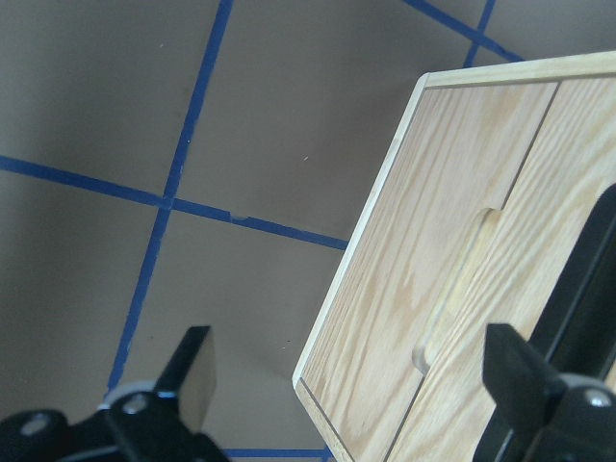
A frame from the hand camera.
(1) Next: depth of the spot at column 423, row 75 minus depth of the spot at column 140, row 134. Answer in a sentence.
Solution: The distance from the camera to the spot at column 423, row 75 minus the distance to the spot at column 140, row 134 comes out to 7.7 centimetres.
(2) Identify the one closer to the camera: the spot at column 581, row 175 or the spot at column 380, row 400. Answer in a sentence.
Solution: Of the spot at column 581, row 175 and the spot at column 380, row 400, the shallower in depth is the spot at column 581, row 175.
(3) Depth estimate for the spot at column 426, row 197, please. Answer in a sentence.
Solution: In this image, the depth of the spot at column 426, row 197 is roughly 36.5 centimetres.
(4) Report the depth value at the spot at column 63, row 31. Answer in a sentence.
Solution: The scene depth at the spot at column 63, row 31 is 31.6 centimetres.
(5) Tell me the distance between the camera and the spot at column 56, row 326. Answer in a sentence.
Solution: The spot at column 56, row 326 is at a depth of 36.5 centimetres.
